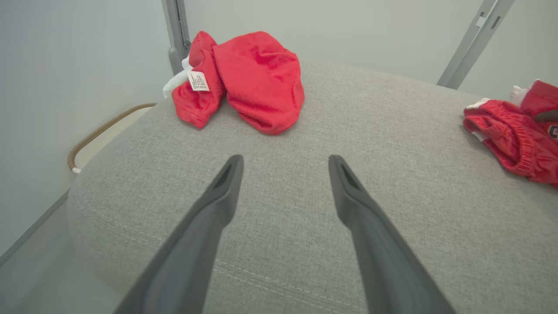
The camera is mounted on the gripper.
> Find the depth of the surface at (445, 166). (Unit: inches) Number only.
9.9
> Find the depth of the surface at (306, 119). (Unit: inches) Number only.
11.6
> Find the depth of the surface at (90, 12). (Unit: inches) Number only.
18.1
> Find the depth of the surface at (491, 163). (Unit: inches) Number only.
10.3
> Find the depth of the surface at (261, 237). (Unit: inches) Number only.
7.6
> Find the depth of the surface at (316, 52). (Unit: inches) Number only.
30.6
